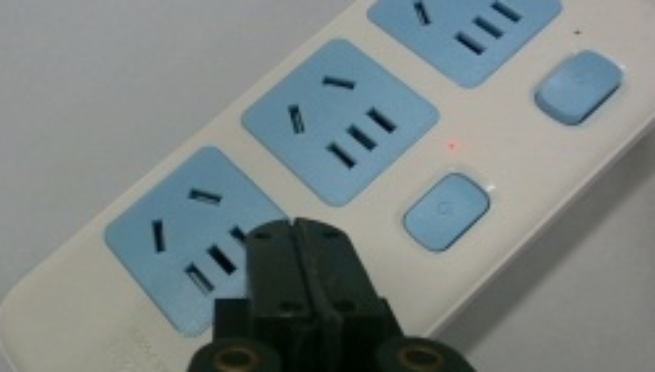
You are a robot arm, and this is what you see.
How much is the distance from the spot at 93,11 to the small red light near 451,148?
approximately 137 millimeters
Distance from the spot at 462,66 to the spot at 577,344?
approximately 72 millimeters
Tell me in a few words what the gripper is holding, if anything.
Nothing; its jaws look closed and empty.
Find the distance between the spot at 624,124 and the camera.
approximately 136 millimeters
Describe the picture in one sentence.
A black gripper is in front of a white power strip with blue socket panels, blue switches and a small lit red light, on a plain grey surface.
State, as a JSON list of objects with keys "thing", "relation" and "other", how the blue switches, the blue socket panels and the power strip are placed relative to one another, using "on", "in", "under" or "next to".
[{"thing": "blue switches", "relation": "on", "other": "power strip"}, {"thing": "blue socket panels", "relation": "on", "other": "power strip"}, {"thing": "blue switches", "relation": "next to", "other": "blue socket panels"}]
